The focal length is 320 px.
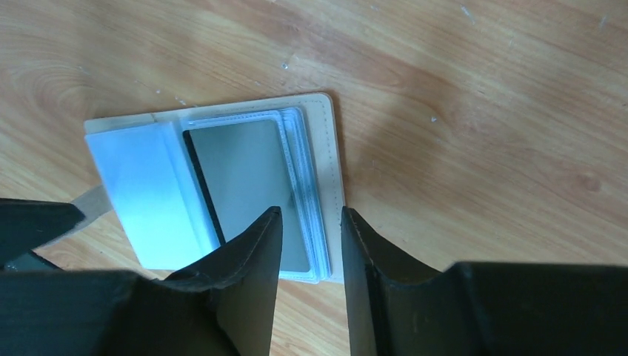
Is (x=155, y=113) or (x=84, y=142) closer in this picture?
(x=155, y=113)

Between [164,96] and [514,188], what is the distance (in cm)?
17.5

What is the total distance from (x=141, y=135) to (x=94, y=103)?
4.6cm

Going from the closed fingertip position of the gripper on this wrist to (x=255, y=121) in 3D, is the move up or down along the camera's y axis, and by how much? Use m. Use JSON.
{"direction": "up", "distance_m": 0.044}

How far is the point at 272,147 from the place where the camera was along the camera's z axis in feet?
0.504

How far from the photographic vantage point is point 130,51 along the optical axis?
0.545 ft

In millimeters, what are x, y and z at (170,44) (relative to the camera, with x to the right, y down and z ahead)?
(-70, -65, 157)

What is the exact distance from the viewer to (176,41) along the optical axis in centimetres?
15.5

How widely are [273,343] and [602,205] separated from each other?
0.675ft

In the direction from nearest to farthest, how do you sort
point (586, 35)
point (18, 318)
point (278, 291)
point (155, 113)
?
point (18, 318)
point (586, 35)
point (155, 113)
point (278, 291)

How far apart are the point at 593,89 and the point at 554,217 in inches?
2.06

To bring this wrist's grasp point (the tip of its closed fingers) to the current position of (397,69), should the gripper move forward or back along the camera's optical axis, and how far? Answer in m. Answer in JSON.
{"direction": "back", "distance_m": 0.021}

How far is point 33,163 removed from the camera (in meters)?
0.233

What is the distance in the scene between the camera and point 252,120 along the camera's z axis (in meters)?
0.151

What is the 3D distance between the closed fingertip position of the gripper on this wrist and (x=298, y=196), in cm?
1.4

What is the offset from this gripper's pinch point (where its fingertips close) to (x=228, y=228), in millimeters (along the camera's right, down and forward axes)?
(-41, 12, 33)

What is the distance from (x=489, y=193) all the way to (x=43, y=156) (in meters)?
0.285

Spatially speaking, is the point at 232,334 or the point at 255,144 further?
the point at 255,144

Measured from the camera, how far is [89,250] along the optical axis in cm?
25.6

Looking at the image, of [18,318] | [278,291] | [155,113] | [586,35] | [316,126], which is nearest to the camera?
[18,318]

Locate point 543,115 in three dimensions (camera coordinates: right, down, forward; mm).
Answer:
(88, -23, 118)

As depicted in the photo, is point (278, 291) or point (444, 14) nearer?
point (444, 14)

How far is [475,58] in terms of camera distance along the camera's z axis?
0.387 feet

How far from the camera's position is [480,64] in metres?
0.118

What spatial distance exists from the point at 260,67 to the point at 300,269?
0.109m

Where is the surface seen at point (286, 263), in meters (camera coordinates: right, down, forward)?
(-0.013, 0.049, 0.179)

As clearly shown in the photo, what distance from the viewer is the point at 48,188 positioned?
0.240m
